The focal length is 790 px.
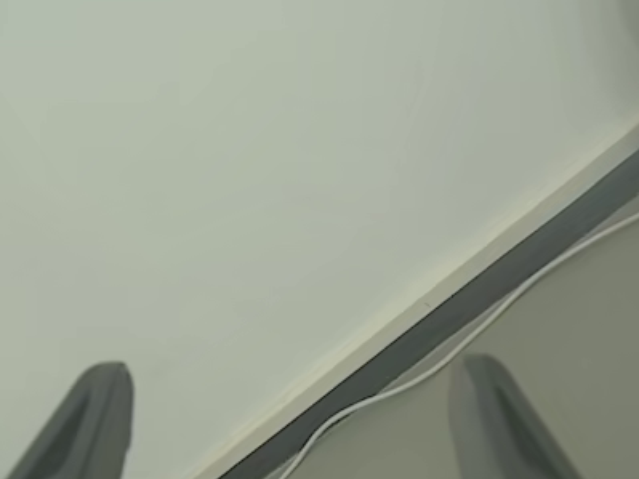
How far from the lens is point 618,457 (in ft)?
2.153

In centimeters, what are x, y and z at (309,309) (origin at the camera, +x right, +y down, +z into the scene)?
(-1.3, 7.8, 87.4)

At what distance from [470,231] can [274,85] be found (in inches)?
10.39

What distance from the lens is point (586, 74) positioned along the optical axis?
0.749m

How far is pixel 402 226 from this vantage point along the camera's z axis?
2.699 feet

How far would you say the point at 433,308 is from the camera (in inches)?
34.45

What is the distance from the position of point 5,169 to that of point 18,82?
8.9 cm

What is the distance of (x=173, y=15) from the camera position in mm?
672

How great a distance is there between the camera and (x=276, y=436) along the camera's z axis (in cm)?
97.8

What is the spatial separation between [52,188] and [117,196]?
0.062 metres

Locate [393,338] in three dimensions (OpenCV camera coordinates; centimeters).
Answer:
(8.1, 11.2, 89.4)

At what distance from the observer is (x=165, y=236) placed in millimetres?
796

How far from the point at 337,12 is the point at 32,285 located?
41.5cm

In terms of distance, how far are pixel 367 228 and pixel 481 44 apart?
0.690 ft

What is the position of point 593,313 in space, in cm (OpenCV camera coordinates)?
(26.3, 7.2, 77.4)

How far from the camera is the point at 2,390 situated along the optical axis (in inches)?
35.06

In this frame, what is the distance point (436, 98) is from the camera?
0.744 metres
